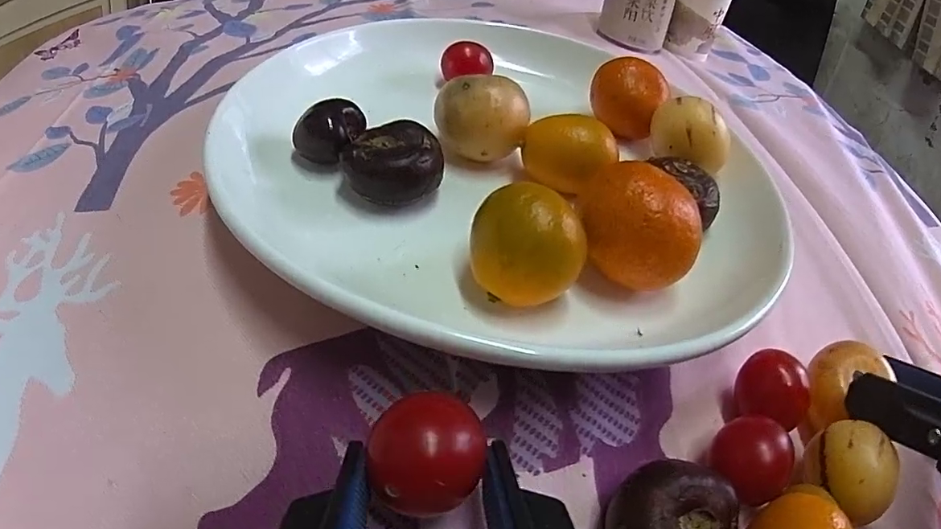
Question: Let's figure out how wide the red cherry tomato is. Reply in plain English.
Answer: The red cherry tomato has a width of 2.7cm.

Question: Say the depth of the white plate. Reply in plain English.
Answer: From the viewpoint of this photo, the white plate is 17.3cm away.

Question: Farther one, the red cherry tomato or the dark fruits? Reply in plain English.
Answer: Of the red cherry tomato and the dark fruits, the one sitting further away is the dark fruits.

